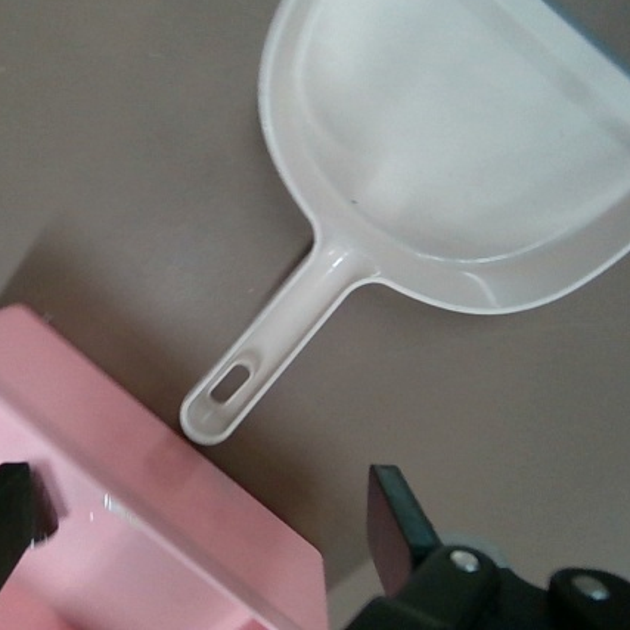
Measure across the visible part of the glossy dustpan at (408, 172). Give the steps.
True size ≈ 29.4 cm
Edges: (184, 427), (552, 10)
Size in pixels = sqrt((552 - 184)^2 + (427 - 10)^2) = 556 px
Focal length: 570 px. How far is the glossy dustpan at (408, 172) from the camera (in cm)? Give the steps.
Depth = focal length * true size / size in pixels = 570 * 29.4 / 556 = 30.1 cm
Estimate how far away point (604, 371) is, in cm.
35.2
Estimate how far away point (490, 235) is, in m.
0.34
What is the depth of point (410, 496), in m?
0.13
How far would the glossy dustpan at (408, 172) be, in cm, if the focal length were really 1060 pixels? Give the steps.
Depth = focal length * true size / size in pixels = 1060 * 29.4 / 556 = 56.1 cm
